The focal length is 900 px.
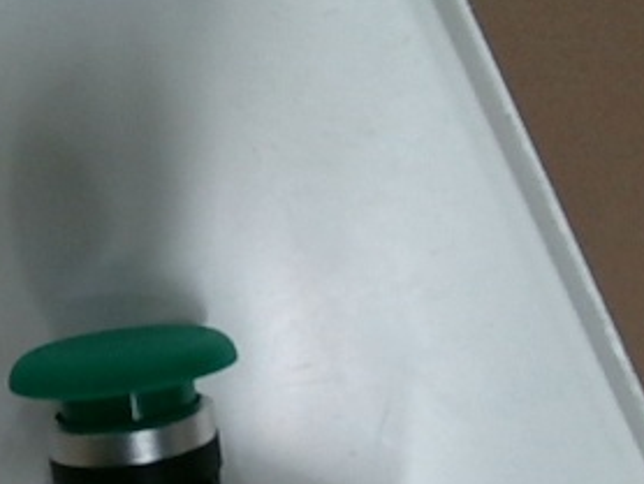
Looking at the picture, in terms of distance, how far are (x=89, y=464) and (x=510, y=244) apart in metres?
0.10

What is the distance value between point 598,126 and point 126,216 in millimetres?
146

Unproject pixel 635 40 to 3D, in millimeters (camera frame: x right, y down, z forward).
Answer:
(83, -53, 268)

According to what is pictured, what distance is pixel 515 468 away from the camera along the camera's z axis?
0.19m

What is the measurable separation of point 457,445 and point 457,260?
0.04 metres

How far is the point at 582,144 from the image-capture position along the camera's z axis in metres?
0.26

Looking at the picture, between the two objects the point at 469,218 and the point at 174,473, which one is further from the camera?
the point at 469,218

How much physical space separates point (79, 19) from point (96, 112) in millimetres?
18

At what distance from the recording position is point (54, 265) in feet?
0.56

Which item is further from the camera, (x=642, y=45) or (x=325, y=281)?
(x=642, y=45)

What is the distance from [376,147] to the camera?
0.18 meters

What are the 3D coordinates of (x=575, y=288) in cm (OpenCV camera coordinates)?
(5.2, 1.0, 19.8)

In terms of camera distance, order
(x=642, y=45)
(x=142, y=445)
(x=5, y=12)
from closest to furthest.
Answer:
1. (x=142, y=445)
2. (x=5, y=12)
3. (x=642, y=45)

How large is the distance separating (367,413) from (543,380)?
37 millimetres

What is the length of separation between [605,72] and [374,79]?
0.344 feet

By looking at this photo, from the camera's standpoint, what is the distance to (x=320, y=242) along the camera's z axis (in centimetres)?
18.3

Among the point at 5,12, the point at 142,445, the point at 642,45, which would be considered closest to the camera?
the point at 142,445

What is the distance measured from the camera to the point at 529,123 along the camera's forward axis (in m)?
0.26

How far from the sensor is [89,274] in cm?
17.4

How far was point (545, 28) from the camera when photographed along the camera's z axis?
0.862 ft

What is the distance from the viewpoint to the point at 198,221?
17.8 centimetres

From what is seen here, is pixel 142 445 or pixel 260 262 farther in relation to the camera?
pixel 260 262

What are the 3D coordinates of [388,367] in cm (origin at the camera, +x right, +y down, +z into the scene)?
(1.3, 2.6, 18.6)
